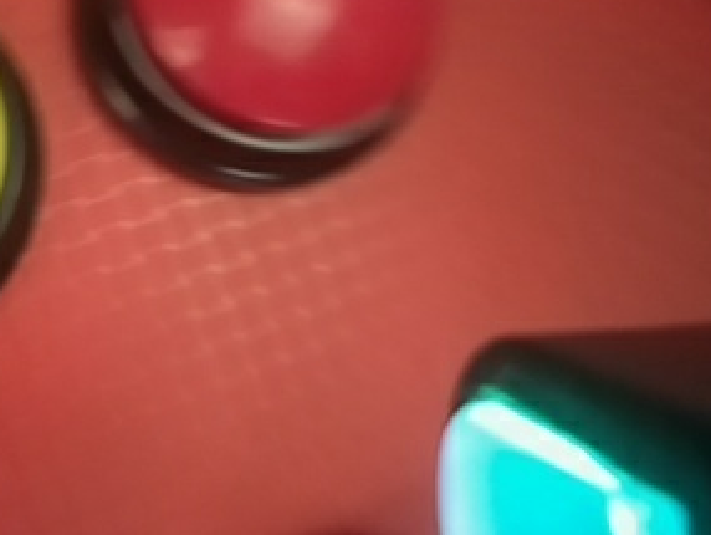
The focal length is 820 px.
(1) From this vantage point, how far off is the point at x=242, y=319?
Solution: about 19.5 centimeters
(2) Tell me the distance from the viewpoint to the point at x=326, y=68.
Solution: about 16.7 centimeters
(3) How far off is the point at x=326, y=68 from the point at x=471, y=3?
Solution: about 7.4 centimeters
